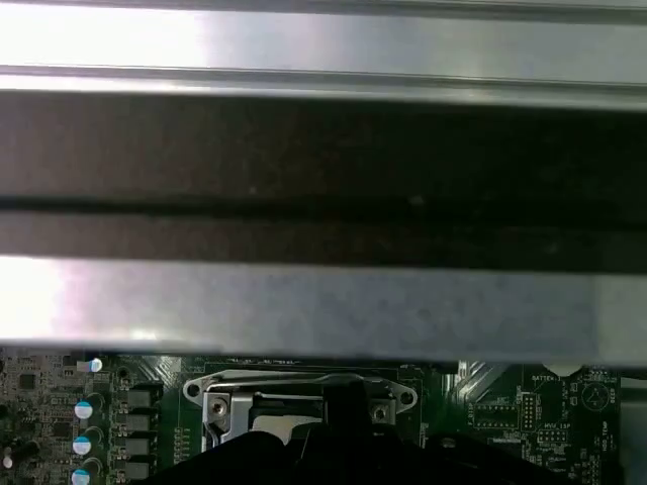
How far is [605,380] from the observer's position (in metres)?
0.178

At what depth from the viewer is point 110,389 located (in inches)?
6.93

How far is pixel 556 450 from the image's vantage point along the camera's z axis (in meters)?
0.177

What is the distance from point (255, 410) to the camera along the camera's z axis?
0.171 meters

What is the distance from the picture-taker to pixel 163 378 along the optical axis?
17.6 cm

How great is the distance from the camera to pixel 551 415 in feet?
0.581

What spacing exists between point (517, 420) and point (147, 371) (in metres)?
0.166

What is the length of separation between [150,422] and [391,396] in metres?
0.105

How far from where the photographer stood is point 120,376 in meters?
0.176

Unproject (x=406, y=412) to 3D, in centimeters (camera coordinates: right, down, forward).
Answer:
(3.8, 7.3, 17.7)

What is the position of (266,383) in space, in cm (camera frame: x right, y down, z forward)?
(-2.4, 5.9, 17.4)

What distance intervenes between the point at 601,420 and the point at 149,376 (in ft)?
0.663

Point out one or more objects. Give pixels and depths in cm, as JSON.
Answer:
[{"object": "cover", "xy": [241, 412], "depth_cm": 17.0}]

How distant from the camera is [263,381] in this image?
174 millimetres

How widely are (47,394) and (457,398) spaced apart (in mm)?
182
